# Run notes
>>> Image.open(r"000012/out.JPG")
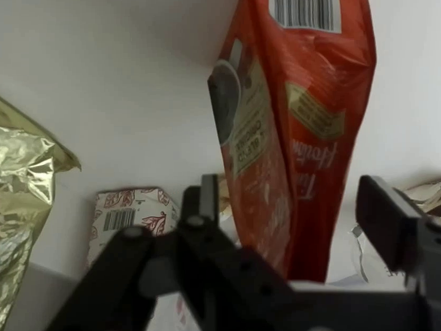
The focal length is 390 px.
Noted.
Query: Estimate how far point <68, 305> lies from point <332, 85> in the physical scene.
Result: 5.0 inches.
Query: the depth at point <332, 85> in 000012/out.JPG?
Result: 6.4 inches.
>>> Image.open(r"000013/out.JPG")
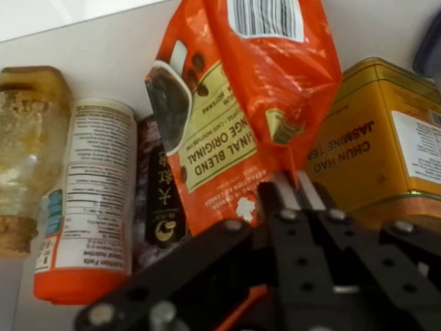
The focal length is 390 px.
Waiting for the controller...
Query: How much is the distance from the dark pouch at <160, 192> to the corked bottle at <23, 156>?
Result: 3.7 inches.
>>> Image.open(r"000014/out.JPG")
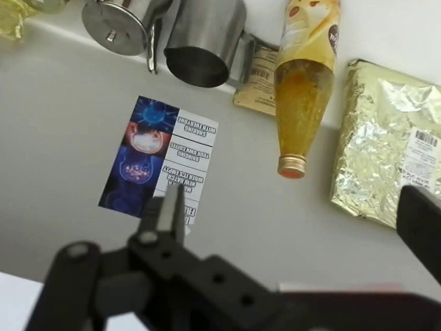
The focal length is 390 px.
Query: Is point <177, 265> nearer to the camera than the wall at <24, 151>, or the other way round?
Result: Point <177, 265>.
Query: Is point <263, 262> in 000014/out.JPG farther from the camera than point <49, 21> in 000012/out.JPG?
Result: Yes.
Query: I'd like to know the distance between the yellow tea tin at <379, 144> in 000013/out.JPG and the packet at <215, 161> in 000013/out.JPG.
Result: 4.7 inches.
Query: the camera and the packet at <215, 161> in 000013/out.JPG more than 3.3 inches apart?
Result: Yes.
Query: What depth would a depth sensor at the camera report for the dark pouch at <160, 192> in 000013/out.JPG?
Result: 11.0 inches.
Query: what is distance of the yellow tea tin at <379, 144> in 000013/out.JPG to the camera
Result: 9.7 inches.
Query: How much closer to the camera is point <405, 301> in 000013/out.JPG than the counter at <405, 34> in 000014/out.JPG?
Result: 18.9 inches.
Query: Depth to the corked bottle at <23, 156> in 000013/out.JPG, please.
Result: 9.1 inches.
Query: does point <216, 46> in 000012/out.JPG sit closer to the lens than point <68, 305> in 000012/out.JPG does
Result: No.
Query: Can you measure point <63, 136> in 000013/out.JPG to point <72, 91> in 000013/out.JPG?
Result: 1.5 inches.
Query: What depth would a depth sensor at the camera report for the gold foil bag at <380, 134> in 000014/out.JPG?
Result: 24.0 inches.
